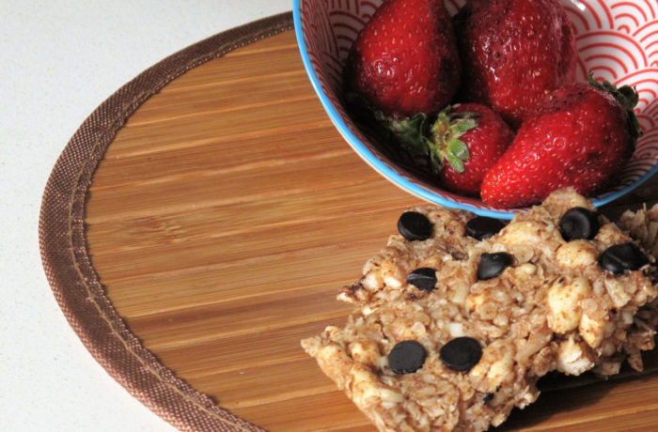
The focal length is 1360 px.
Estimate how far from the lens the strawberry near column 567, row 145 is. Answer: about 30.9 centimetres
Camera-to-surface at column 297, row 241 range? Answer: about 33.2 centimetres
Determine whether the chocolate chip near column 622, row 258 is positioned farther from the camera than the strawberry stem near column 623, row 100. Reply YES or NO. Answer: NO
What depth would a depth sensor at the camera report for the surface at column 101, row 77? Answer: about 43.2 centimetres
